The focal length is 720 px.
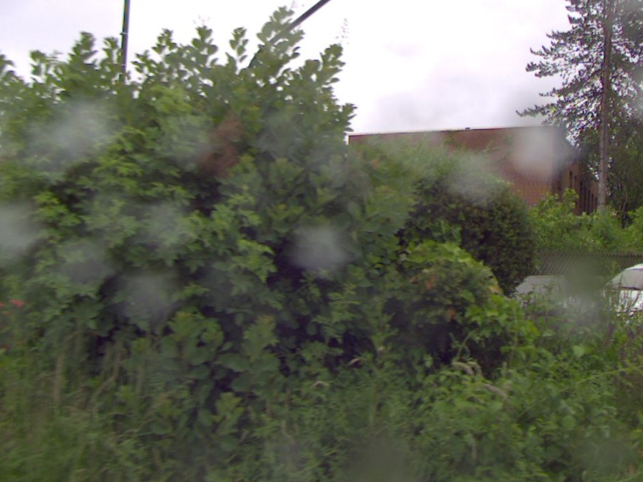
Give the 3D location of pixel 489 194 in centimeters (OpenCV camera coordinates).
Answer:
(1000, -271, 4358)

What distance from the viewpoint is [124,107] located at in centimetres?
355

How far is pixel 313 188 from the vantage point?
337 centimetres

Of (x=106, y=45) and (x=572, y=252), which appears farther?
(x=572, y=252)

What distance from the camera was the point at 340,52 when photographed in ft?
11.9

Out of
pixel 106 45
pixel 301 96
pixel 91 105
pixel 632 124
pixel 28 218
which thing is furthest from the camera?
pixel 632 124

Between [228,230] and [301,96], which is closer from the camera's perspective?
[228,230]

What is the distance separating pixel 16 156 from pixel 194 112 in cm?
89

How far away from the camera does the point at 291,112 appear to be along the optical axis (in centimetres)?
373

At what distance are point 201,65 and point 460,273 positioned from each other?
5.49 feet

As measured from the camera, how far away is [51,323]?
3024 millimetres

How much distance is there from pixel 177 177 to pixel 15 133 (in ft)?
2.50

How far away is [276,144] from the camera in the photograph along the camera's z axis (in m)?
3.77

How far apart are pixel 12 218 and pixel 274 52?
1.70 meters

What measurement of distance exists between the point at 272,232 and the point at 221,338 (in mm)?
549

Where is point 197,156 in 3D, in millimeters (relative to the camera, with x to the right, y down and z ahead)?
(-603, -393, 3489)

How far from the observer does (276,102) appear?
389 cm

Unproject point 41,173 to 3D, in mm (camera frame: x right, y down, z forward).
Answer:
(-1256, -291, 3200)

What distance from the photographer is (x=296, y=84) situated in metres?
3.88

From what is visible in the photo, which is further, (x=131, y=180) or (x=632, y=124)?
(x=632, y=124)

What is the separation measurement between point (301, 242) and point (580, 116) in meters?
41.9

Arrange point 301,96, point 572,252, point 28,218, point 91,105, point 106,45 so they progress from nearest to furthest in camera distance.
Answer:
point 28,218, point 91,105, point 301,96, point 106,45, point 572,252

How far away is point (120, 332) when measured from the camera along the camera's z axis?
3.19m
